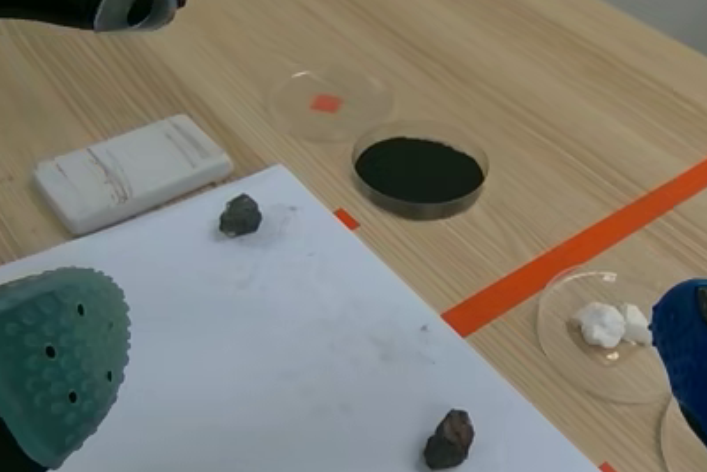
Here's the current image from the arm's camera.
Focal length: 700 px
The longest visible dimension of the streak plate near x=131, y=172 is 0.104 m.
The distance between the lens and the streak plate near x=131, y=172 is 0.420 m.
